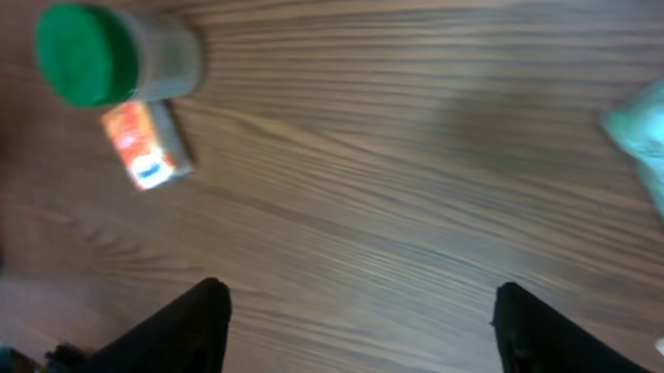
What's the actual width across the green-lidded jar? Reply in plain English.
For the green-lidded jar, the width is 0.061 m.
